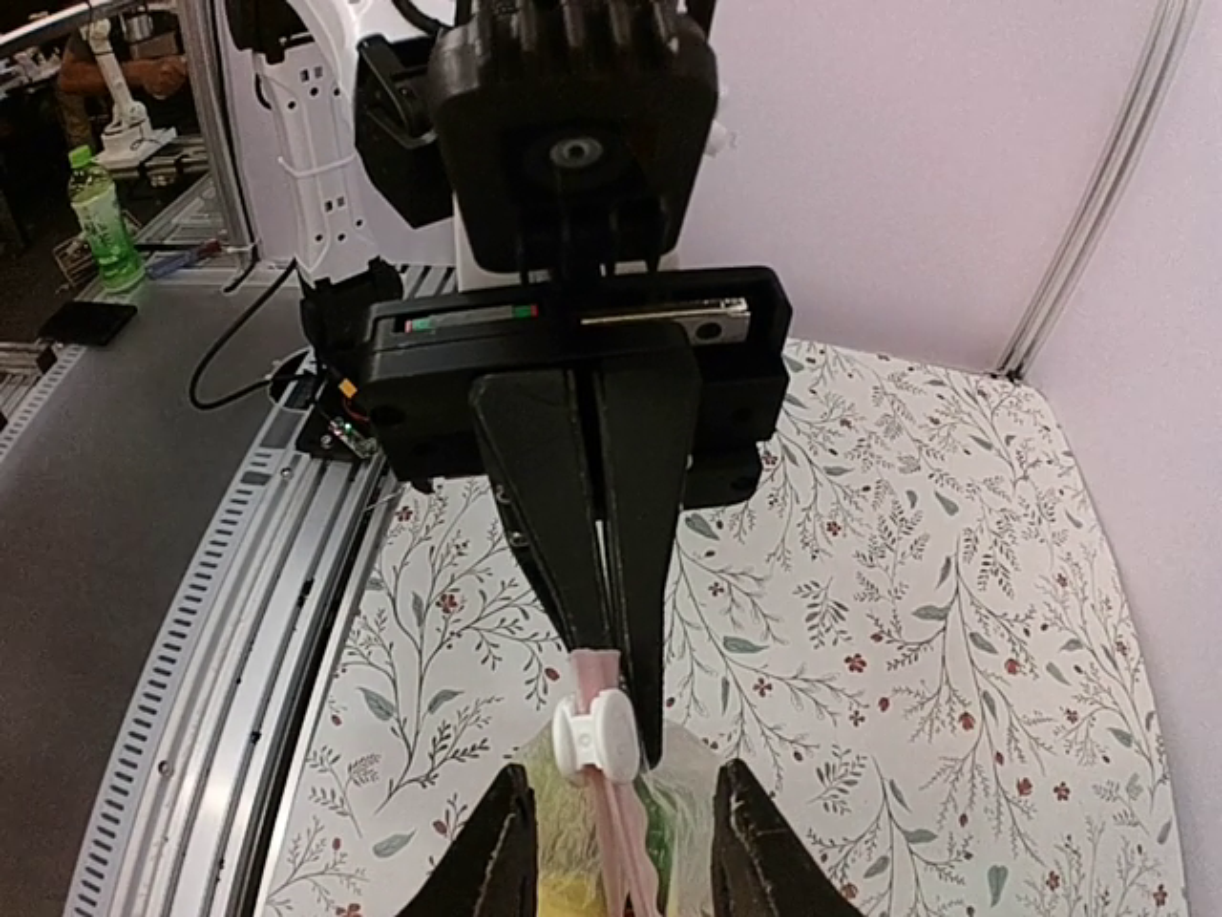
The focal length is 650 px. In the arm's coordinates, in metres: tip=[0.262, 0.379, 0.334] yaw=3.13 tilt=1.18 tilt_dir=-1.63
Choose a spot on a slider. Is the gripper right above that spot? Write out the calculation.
Slider: at (613, 730)
Spot straight below the gripper: (622, 787)
Offset right in the image ≈ -0.002 m
Offset up in the image ≈ 0.008 m
Image right, in the arm's axes = (cos(yaw), sin(yaw)) = (cos(3.13), sin(3.13)) = (-1.000, 0.012)
Image up, in the arm's axes = (-sin(yaw), cos(yaw)) = (-0.012, -1.000)
Move = offset right * image right + offset up * image up = -0.002 * (-1.000, 0.012) + 0.008 * (-0.012, -1.000) = (0.002, -0.008) m
Goal = tip + move = (0.262, 0.379) + (0.002, -0.008) = (0.264, 0.371) m
Length of the move = sqrt(0.002^2 + (-0.008)^2) = 0.008 m
Lined up (within 0.02 m)? 0.008 < 0.02, so yes
